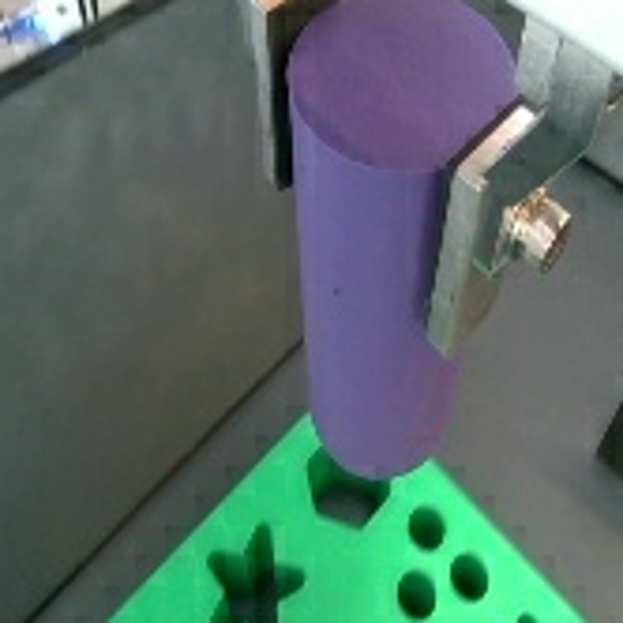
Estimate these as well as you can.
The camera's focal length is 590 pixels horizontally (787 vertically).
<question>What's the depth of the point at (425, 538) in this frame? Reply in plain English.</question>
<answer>Relative to the camera, the point at (425, 538) sits at a depth of 0.362 metres.</answer>
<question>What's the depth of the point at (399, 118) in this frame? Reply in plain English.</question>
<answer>Relative to the camera, the point at (399, 118) sits at a depth of 0.123 metres.</answer>
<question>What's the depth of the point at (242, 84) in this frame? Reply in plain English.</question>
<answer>Relative to the camera, the point at (242, 84) sits at a depth of 0.445 metres.</answer>
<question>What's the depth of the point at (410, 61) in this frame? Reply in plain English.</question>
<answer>Relative to the camera, the point at (410, 61) sits at a depth of 0.133 metres.</answer>
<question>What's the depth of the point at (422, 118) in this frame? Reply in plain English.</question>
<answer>Relative to the camera, the point at (422, 118) sits at a depth of 0.124 metres.</answer>
